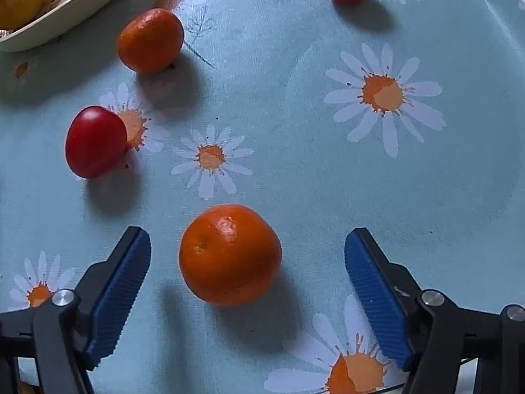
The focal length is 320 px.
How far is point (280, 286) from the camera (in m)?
0.117
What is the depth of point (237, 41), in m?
0.177
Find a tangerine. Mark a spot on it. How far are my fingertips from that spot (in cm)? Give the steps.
Where the fingertips would meet: at (248, 238), depth ≈ 12.9 cm
Tangerine: at (230, 254), depth ≈ 9.6 cm
Forward = object depth - fingertip depth = 9.6 - 12.9 = -3.3 cm
Right of the fingertips ≈ -0.6 cm
Down from the fingertips ≈ -0.4 cm
Distance = √(forward² + right² + down²) = √((-3.3)² + (-0.6)² + (-0.4)²) = 3.4 cm
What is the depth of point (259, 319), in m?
0.112
